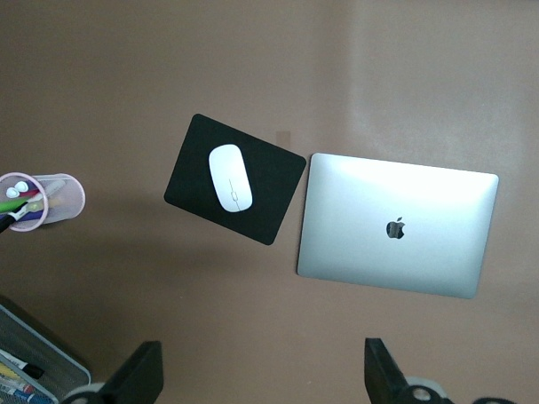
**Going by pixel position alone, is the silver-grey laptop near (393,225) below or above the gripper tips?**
Above

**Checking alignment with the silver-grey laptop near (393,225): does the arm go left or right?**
Right

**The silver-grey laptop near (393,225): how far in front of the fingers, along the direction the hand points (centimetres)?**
40.8 cm

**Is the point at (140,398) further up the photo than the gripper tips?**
No

